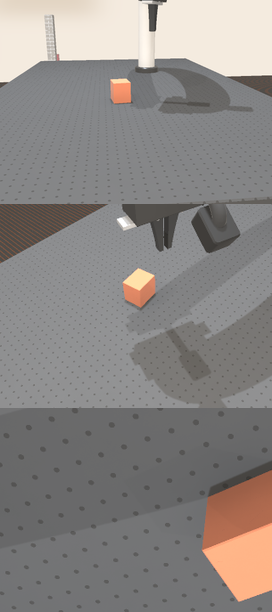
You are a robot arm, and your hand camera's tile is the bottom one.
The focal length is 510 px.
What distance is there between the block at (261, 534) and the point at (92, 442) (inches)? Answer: Roughly 4.3 in.
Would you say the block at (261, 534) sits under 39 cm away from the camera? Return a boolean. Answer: true
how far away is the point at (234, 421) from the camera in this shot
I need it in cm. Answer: I'd say 26.9 cm.
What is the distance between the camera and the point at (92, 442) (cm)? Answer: The camera is 29.3 cm from the point at (92, 442).
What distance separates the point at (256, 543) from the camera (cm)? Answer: Looks like 25.2 cm.
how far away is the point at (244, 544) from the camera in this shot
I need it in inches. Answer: 10.0 in from the camera.
